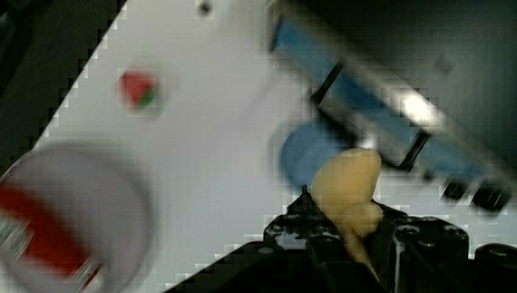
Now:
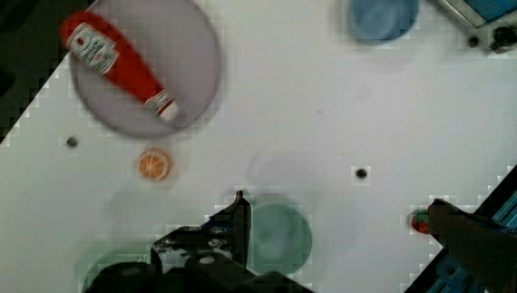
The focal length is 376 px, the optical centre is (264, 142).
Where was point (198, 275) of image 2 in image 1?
on the gripper
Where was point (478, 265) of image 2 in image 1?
on the gripper
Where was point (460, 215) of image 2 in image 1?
on the gripper
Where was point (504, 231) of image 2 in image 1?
on the gripper
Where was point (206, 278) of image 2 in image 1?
on the gripper
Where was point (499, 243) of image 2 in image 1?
on the gripper
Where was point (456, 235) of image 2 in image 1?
on the gripper
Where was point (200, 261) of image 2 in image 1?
on the gripper
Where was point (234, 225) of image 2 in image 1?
on the gripper
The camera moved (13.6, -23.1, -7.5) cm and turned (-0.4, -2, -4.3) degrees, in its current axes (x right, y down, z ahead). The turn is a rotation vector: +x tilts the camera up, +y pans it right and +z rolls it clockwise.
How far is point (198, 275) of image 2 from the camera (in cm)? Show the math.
Match in image 1: it moves with the camera, so can't triangulate
Estimated depth ≈ 9.5 cm
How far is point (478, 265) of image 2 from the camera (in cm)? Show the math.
Match in image 1: it moves with the camera, so can't triangulate
Estimated depth ≈ 13.2 cm
